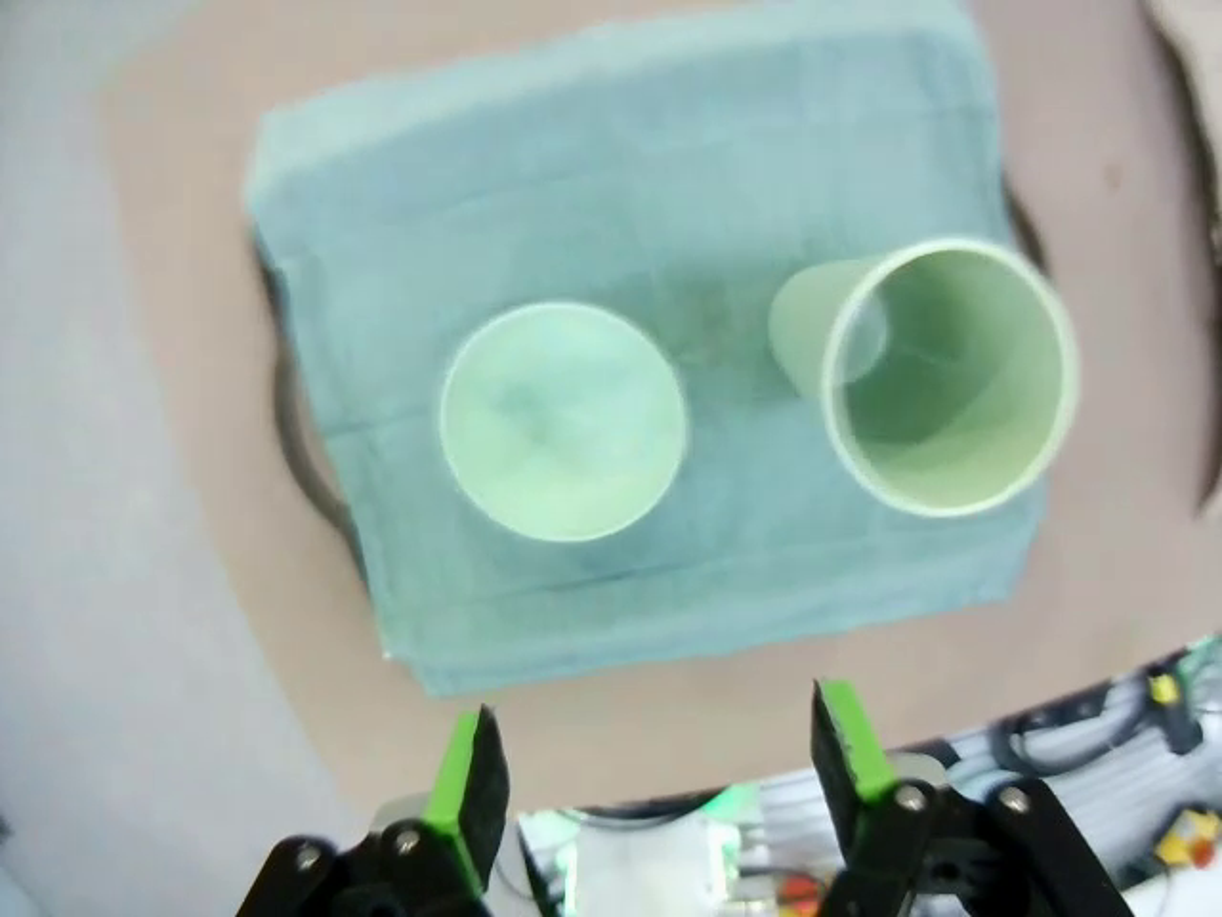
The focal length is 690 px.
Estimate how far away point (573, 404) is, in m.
0.341
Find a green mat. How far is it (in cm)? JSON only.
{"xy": [631, 172], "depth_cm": 32.2}
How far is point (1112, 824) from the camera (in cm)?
66.5
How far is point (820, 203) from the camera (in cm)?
31.3
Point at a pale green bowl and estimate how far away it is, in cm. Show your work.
Position in the image: (564, 423)
Edge pixels: (438, 422), (688, 422)
Size in the image = 688 − 438 = 250 px
True size ≈ 11.5 cm
Depth = focal length × true size / size in the image = 690 × 11.5 / 250 = 31.7 cm
